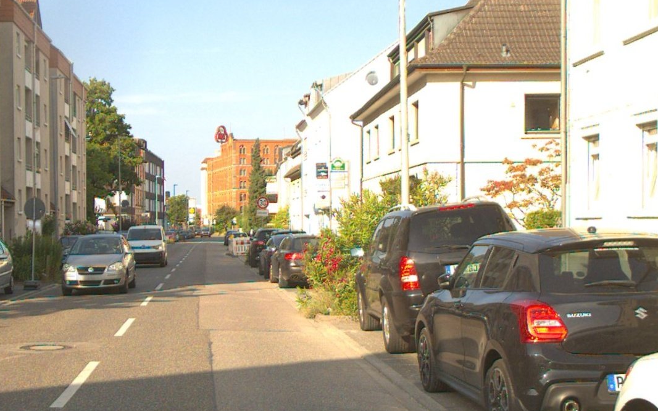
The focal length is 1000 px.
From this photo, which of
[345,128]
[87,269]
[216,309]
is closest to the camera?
[216,309]

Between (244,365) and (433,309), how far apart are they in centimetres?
274

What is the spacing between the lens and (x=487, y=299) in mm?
7887

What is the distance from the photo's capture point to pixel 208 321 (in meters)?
16.6

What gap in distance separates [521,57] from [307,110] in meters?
38.9

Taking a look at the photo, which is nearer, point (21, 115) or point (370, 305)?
point (370, 305)

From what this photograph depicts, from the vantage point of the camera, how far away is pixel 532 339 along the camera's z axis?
6938 millimetres

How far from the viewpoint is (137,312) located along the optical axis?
1854 cm

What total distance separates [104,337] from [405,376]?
5.30m

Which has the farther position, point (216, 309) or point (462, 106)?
point (462, 106)

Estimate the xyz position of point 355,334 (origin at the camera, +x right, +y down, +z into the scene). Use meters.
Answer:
(0.40, 1.82, 14.83)

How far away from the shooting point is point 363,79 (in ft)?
203

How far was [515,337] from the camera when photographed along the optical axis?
6.98 m

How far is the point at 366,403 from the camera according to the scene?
29.4ft

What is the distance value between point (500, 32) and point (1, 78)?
28.3 m

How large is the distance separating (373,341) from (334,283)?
3783 mm

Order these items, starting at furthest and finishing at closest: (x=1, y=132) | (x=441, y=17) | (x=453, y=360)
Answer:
(x=1, y=132)
(x=441, y=17)
(x=453, y=360)

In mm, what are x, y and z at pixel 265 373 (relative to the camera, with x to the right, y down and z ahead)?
(-684, 1726, 10702)

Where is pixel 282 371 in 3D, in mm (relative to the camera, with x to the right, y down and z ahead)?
(-518, 1752, 10999)

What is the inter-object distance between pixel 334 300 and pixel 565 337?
436 inches

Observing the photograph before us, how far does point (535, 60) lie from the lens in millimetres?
36062

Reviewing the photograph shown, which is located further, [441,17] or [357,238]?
[441,17]

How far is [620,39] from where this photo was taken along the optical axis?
18915mm
